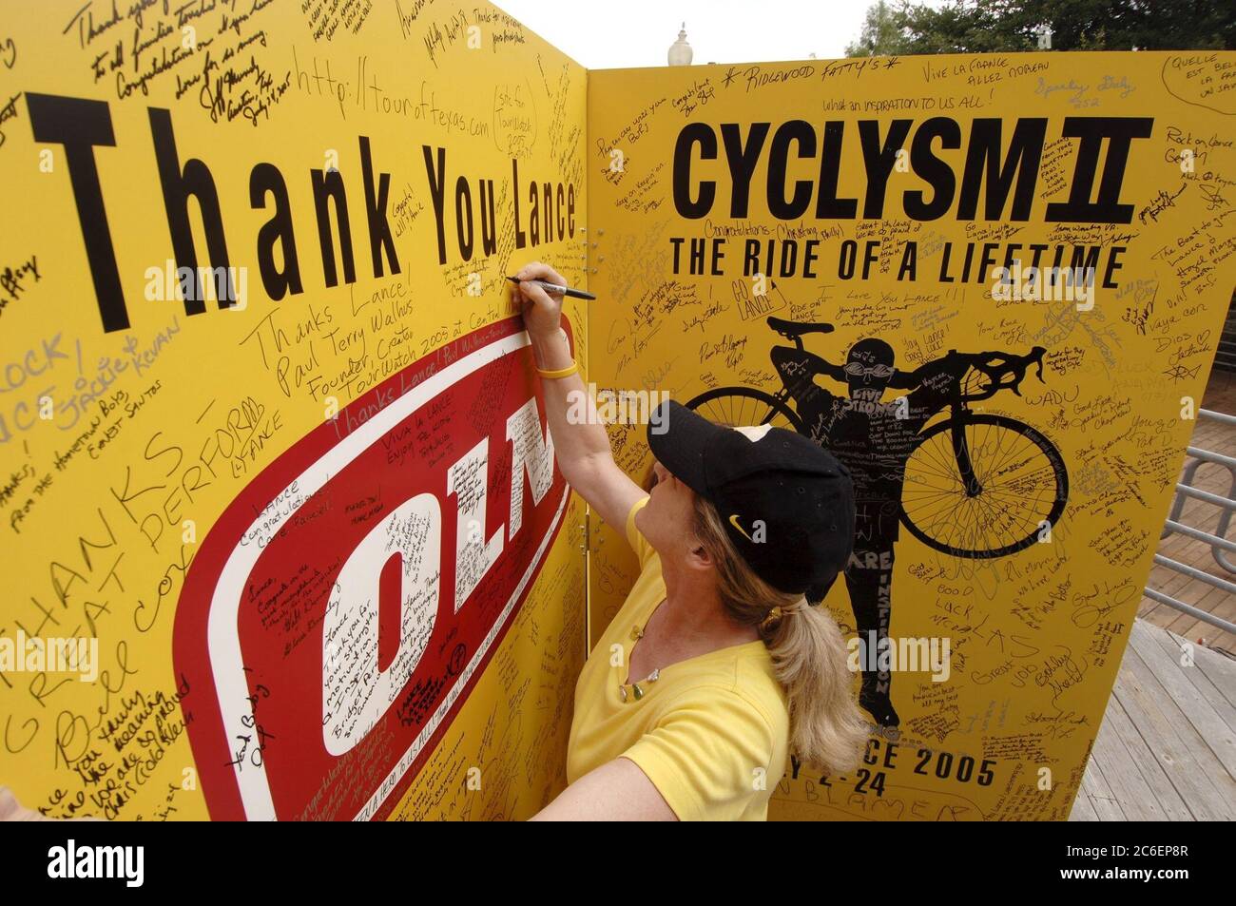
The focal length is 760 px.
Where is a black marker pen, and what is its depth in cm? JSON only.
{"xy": [556, 288], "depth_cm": 106.5}
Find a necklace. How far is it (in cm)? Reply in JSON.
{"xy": [651, 678], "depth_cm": 96.8}
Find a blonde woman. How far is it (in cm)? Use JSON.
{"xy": [701, 608], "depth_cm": 95.6}
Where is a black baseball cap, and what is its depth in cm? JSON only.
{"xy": [764, 493], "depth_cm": 85.9}
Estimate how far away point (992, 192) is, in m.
1.205
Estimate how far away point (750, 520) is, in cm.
87.3
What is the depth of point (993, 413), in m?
1.336
